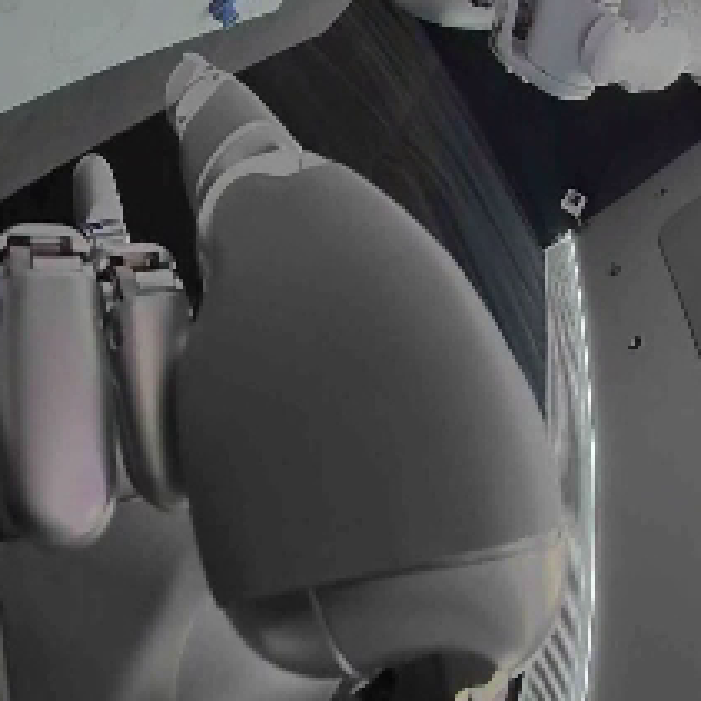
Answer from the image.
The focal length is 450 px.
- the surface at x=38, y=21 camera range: 6.0 inches
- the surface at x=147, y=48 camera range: 10.7 inches
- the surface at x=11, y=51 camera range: 6.0 inches
